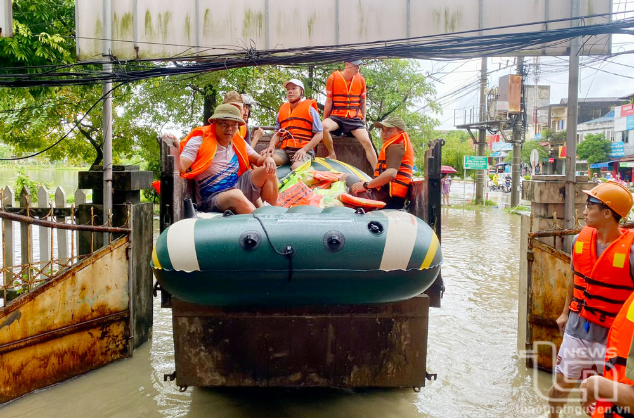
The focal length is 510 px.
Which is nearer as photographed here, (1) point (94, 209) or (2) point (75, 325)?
(2) point (75, 325)

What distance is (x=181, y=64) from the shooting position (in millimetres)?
7461

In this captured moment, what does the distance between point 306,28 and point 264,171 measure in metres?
3.26

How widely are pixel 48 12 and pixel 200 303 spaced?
7.52 m

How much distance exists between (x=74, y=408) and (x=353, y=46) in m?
5.19

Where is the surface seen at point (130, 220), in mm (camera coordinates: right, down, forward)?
(-1974, 124, 5418)

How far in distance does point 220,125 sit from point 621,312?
3317 millimetres

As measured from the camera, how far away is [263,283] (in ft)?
10.4

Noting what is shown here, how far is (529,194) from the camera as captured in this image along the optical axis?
583cm

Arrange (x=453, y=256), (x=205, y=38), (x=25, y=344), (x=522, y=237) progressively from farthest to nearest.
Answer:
(x=453, y=256), (x=205, y=38), (x=522, y=237), (x=25, y=344)

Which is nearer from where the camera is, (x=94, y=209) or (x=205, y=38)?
(x=94, y=209)

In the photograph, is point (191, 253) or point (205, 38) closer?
point (191, 253)

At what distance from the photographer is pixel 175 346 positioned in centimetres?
384

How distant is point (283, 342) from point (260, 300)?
69 cm

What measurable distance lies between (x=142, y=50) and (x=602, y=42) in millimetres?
5950

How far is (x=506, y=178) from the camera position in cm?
3925

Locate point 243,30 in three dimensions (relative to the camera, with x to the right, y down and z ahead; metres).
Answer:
(-1.00, -2.43, 6.94)

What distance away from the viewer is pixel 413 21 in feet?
22.3

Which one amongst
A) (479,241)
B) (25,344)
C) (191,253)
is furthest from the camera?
(479,241)

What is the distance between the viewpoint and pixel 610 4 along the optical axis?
21.2 ft

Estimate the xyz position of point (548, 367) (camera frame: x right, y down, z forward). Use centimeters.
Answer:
(239, 164, 528)

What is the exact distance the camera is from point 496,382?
5016 mm

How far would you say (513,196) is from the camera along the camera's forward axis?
880 inches
